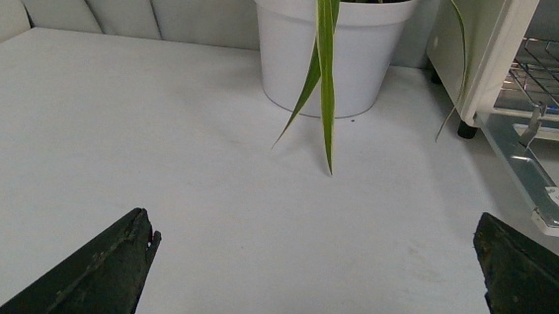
### How much distance separates the camera from the oven at (508, 26)?
A) 193 cm
B) 59 cm
C) 33 cm
D) 107 cm
C)

### how far left or right do the fingers have to go to be in line with the oven at (508, 26)
A) right by 19 cm
B) left by 19 cm
A)

